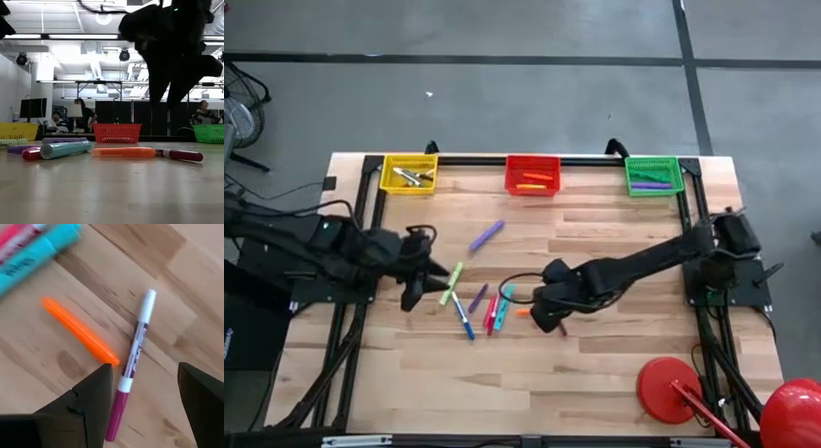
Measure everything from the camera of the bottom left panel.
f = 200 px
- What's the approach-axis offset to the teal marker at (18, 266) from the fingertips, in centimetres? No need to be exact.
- 9 cm.
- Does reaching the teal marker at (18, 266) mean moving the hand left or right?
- Left.
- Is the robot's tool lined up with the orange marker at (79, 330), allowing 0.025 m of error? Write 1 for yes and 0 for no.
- 0
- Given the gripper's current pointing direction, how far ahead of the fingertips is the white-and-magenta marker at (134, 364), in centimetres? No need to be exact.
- 6 cm.
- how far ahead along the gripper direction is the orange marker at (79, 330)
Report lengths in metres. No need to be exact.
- 0.07 m.
